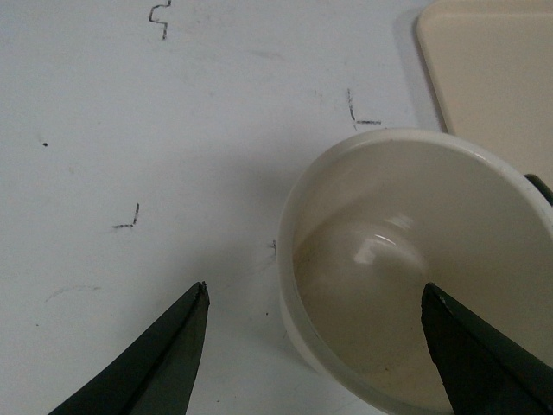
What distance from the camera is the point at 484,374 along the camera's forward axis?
0.244 feet

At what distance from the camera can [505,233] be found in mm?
129

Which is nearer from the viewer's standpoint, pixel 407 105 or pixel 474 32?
pixel 407 105

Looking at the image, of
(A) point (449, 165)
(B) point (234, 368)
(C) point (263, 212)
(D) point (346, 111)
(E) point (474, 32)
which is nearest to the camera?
(A) point (449, 165)

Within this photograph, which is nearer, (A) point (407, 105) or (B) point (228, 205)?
(B) point (228, 205)

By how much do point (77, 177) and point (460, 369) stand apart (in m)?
0.213

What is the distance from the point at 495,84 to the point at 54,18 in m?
0.333

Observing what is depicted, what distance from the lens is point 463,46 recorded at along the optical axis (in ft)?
0.873

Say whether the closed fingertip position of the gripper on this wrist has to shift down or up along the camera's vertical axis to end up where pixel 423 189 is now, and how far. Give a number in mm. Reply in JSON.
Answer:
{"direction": "up", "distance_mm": 31}

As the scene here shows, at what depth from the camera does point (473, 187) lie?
133 millimetres

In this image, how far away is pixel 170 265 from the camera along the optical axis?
0.187 m

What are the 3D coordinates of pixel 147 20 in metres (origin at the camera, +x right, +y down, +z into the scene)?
(-0.099, -0.148, 0.263)

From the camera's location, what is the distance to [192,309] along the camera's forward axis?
87 millimetres

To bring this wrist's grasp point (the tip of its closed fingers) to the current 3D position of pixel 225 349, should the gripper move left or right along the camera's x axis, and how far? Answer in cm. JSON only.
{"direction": "left", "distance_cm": 3.4}

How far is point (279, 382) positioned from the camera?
0.549 ft

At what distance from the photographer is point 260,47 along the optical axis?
0.256 meters

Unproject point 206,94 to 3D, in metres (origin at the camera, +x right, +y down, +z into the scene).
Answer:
(-0.048, -0.081, 0.236)

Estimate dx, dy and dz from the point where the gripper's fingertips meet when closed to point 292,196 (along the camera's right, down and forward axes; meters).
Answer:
(-0.003, -0.027, 0.015)

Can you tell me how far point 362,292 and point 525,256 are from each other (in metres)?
0.079

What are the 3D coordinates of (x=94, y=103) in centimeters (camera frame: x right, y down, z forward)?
(-12.1, -7.3, 22.8)

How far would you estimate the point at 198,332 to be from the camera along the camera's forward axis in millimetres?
92

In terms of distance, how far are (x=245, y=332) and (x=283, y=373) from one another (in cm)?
2.7

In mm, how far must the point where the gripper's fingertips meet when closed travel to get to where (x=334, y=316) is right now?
86

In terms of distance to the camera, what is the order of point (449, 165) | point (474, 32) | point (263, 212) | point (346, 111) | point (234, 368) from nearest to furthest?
point (449, 165), point (234, 368), point (263, 212), point (346, 111), point (474, 32)

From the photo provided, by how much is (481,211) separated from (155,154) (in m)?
0.179

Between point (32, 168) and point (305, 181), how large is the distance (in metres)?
0.181

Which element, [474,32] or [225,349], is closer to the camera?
[225,349]
